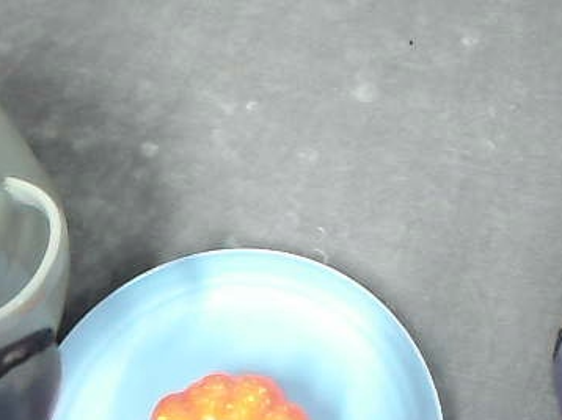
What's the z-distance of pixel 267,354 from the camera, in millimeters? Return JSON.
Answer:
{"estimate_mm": 376}
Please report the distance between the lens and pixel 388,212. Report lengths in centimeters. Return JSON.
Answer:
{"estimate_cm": 42}
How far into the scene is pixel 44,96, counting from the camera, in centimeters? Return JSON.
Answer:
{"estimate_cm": 48}
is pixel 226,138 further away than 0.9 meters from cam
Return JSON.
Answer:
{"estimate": false}
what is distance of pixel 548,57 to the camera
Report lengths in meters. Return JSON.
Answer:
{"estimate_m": 0.48}
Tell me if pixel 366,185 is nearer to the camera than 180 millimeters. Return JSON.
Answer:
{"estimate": false}
